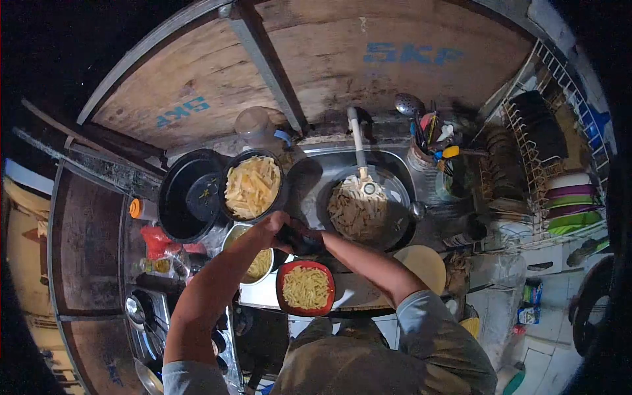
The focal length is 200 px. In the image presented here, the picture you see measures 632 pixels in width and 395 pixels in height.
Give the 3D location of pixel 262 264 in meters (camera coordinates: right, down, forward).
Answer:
(-0.169, 0.194, 0.635)

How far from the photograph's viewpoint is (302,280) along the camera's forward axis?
593 millimetres

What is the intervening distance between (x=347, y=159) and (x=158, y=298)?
1078 millimetres

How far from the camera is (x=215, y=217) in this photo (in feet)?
2.996

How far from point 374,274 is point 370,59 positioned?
0.523 m

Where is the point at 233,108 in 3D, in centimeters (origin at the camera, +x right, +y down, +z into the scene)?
(-26.8, -32.4, 57.9)

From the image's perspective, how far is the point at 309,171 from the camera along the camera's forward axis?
764 millimetres

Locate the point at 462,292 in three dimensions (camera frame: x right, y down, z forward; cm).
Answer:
(51.7, 30.1, 51.3)

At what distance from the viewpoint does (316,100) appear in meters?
0.580

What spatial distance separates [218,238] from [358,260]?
2.362ft

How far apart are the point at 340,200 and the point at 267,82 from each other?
464 mm

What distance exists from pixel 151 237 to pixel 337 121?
1.010 metres

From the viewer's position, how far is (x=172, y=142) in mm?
734

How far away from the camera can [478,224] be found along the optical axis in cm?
53.0

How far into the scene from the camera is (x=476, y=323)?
2.092 ft

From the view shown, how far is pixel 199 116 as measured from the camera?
0.596 metres

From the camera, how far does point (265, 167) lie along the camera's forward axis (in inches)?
24.64
